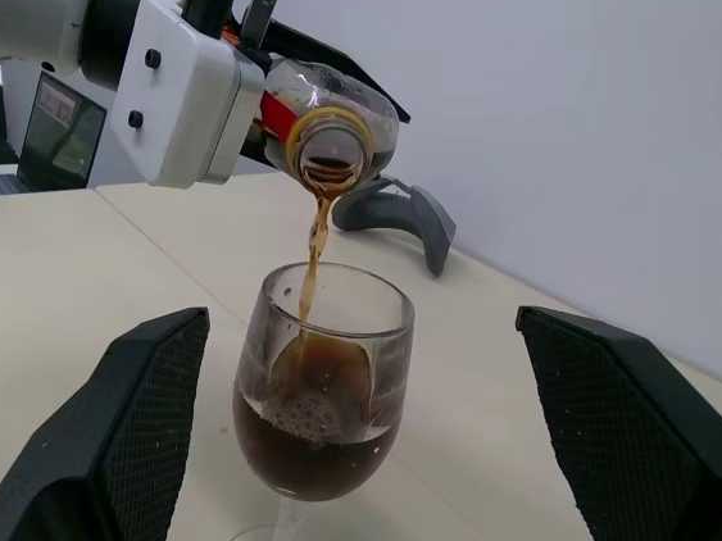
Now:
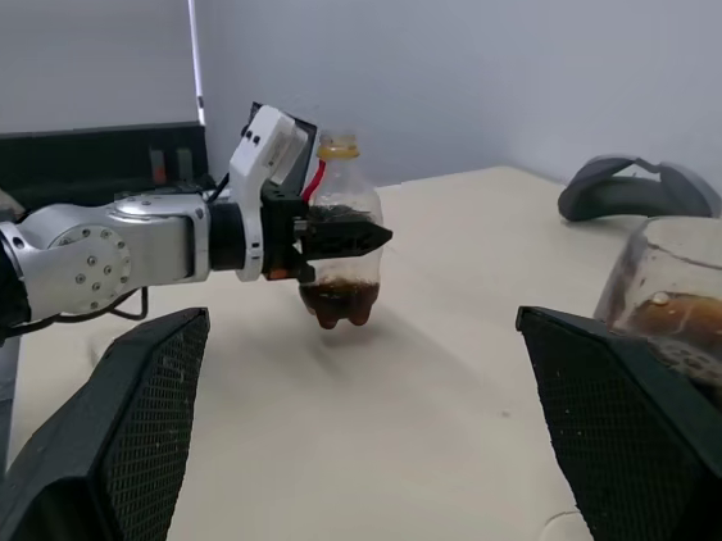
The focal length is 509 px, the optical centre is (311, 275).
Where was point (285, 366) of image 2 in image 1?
[15, 368]
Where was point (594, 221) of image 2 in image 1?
[363, 231]
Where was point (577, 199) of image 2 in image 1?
[349, 210]
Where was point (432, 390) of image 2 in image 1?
hidden
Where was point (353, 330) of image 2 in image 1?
hidden
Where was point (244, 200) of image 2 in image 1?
moved
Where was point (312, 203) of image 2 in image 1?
moved
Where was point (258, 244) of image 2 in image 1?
moved
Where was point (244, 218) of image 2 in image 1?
moved
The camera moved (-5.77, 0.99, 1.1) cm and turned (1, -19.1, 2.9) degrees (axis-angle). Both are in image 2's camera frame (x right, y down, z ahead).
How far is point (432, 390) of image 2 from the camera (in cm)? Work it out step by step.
Same point in image 1: hidden, so can't triangulate
Depth ≈ 36.6 cm
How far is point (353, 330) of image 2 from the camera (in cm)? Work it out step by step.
Same point in image 1: hidden, so can't triangulate
Depth ≈ 43.3 cm
